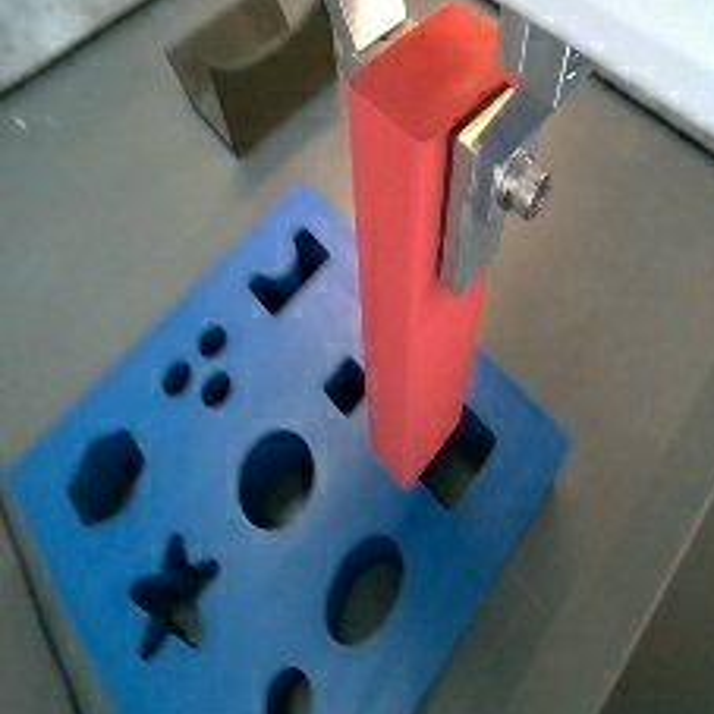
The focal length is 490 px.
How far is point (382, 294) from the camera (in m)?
0.162
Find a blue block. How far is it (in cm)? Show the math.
Position in the image: (215, 529)
Edges: (116, 364), (432, 680)
Apparent size = √((432 - 116)² + (680 - 364)²) = 447 px
Actual size ≈ 22.8 cm
Distance = focal length · actual size / apparent size = 490 · 22.8 / 447 = 25.0 cm
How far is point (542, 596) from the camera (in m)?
0.284
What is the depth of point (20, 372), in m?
0.362
